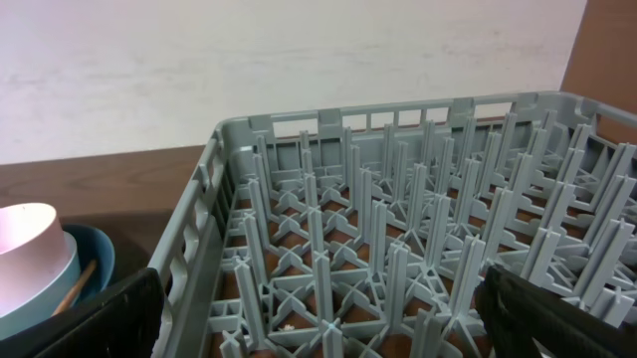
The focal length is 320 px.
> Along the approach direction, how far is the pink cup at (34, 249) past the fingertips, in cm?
13.1 cm
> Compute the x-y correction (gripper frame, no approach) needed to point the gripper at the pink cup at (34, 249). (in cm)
22.1 cm to the left, then 8.4 cm down
